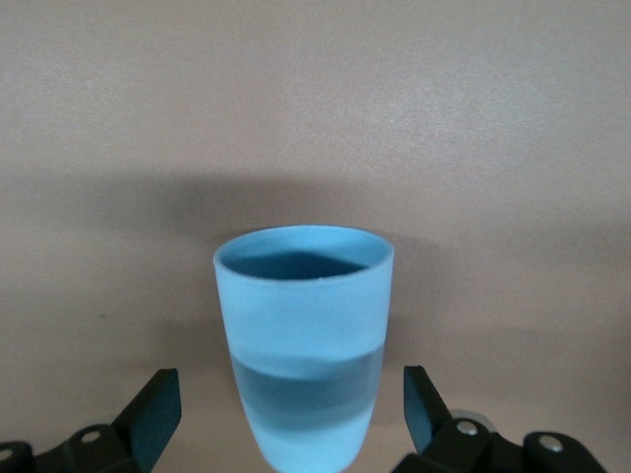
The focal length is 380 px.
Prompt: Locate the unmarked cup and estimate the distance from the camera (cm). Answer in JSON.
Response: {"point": [304, 340], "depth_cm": 16.6}

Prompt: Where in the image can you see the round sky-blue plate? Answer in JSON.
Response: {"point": null}

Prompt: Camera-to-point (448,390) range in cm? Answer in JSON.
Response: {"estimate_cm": 22.4}

